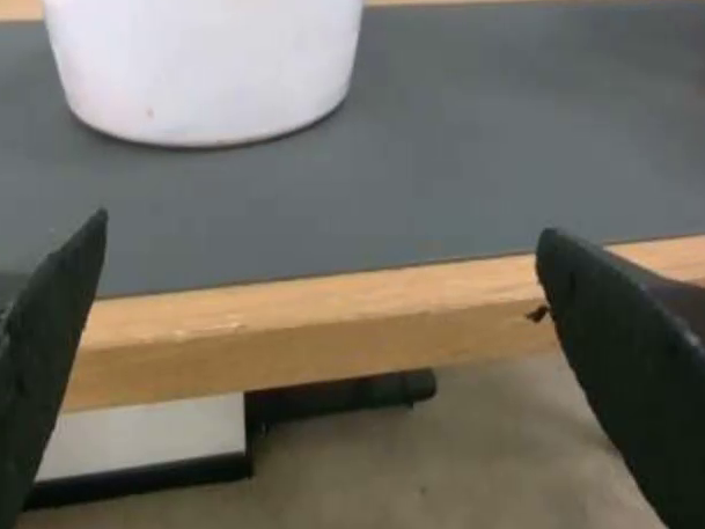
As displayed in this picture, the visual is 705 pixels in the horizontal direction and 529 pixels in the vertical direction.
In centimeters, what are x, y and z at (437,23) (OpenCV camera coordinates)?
(7.9, -17.4, 55.0)

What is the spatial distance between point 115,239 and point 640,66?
0.419 meters

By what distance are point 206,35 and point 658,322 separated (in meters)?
0.241

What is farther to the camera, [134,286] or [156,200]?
[156,200]

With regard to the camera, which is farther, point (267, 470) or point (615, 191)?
point (267, 470)

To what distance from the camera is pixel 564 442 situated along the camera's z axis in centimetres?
130.5

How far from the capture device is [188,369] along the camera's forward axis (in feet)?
0.732

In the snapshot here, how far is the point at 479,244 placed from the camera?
0.886 feet

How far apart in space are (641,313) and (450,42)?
433 millimetres

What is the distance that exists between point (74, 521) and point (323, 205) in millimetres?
993

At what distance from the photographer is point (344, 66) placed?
0.356 meters

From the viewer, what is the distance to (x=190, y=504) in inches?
42.75

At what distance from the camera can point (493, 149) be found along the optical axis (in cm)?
34.4

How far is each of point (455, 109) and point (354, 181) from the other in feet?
0.377

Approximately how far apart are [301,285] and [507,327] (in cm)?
9.2

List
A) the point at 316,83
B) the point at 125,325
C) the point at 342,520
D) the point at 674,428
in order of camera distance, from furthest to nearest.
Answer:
the point at 342,520
the point at 316,83
the point at 125,325
the point at 674,428

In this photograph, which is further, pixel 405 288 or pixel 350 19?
pixel 350 19

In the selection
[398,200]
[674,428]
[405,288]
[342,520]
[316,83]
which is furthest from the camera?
[342,520]

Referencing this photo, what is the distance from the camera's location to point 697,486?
9.0 centimetres

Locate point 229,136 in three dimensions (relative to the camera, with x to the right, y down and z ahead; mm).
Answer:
(-70, -55, 315)

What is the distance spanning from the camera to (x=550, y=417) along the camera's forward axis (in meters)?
1.359

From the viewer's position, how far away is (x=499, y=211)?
291mm

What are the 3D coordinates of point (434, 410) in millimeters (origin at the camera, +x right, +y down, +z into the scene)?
(184, 251, 1337)
